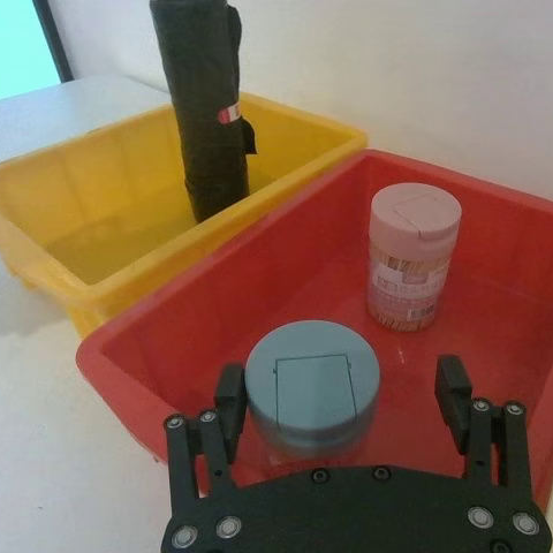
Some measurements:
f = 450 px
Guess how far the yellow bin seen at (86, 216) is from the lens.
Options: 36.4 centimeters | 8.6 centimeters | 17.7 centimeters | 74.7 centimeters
36.4 centimeters

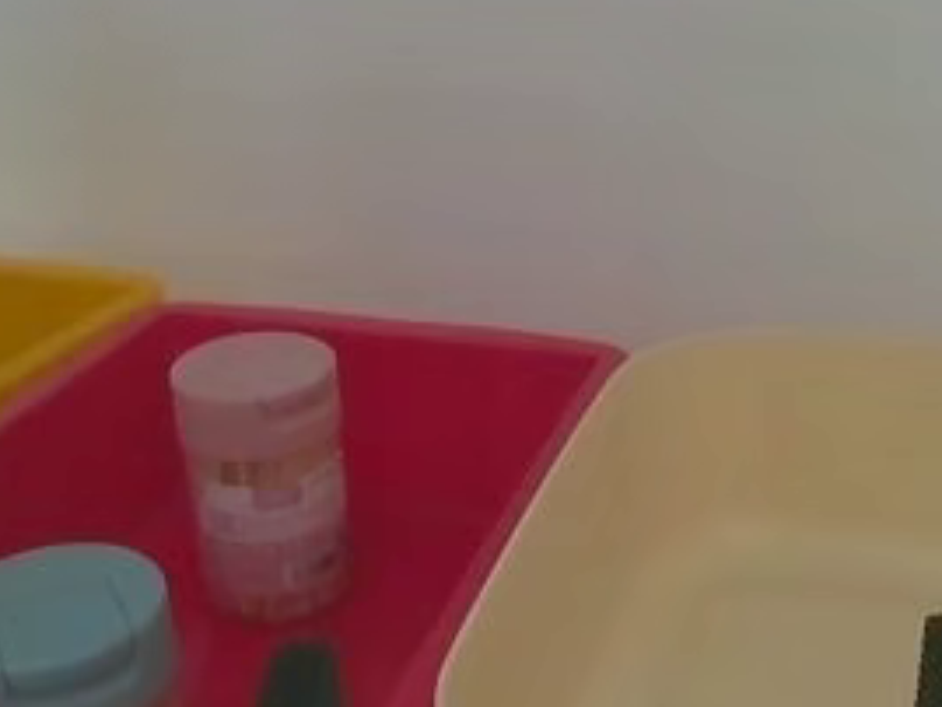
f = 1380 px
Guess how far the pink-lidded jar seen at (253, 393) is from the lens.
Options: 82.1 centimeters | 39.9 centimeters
39.9 centimeters

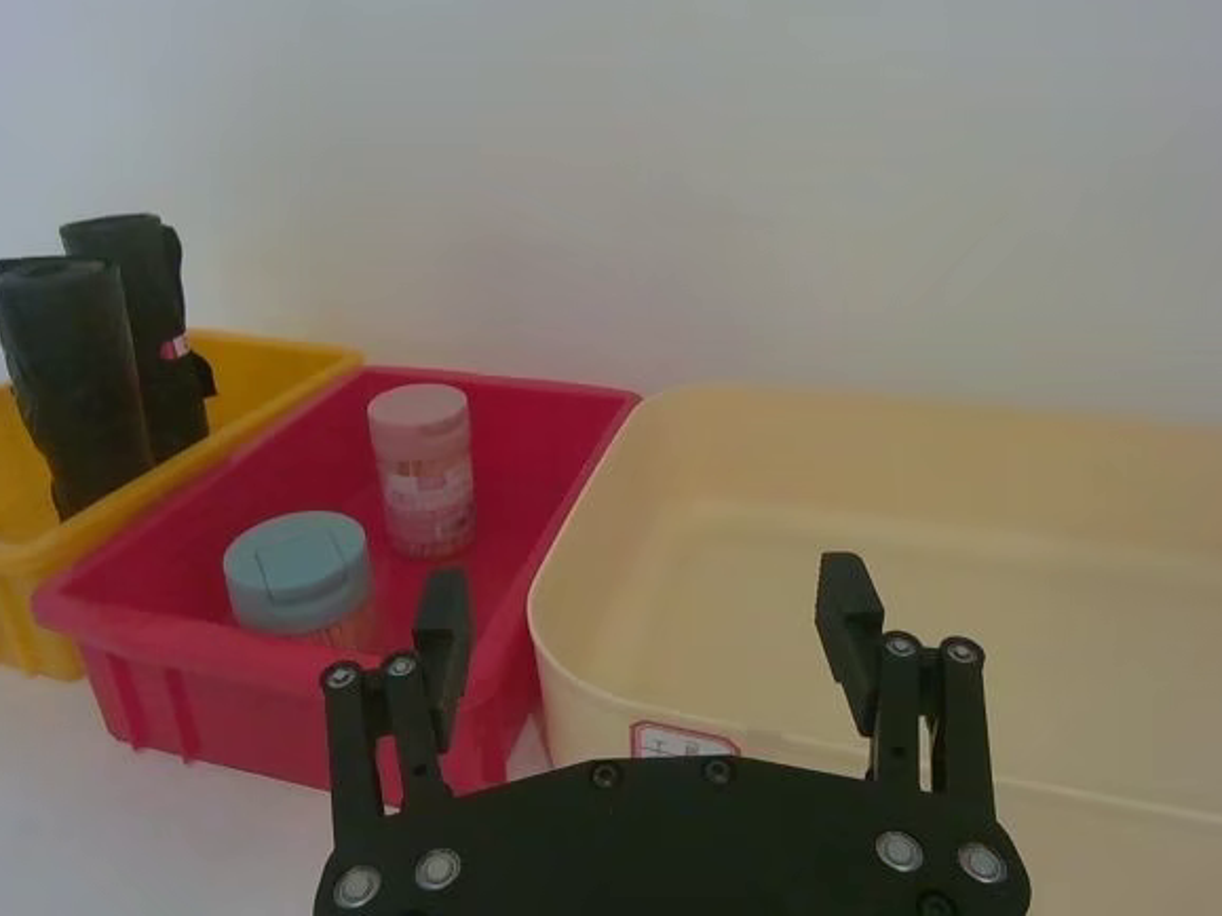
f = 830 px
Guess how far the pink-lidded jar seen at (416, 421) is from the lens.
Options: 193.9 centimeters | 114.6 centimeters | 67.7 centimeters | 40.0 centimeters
40.0 centimeters

